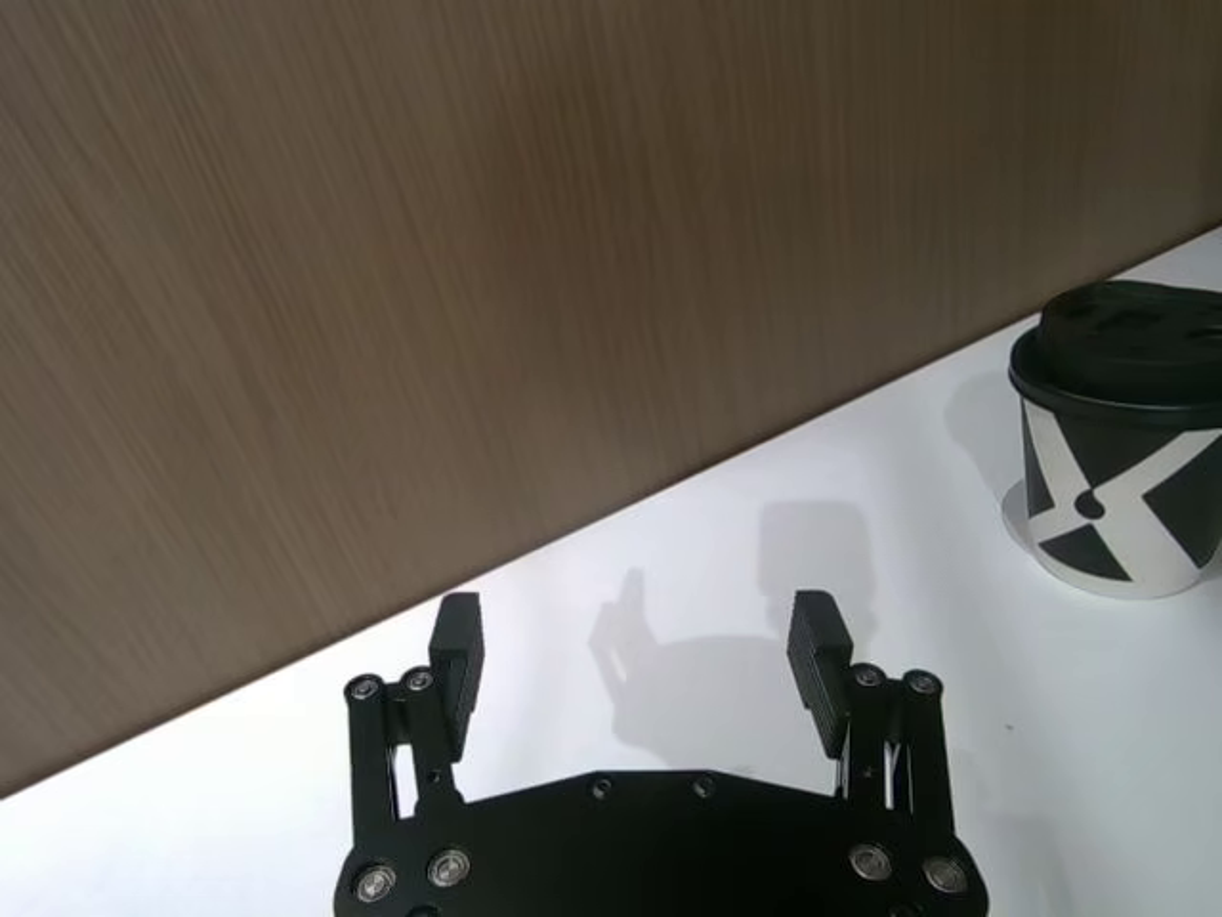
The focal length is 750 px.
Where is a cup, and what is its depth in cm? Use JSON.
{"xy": [1117, 371], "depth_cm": 24.7}
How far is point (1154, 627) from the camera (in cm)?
27.6
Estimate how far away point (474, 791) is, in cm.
26.9
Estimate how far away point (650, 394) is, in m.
0.41
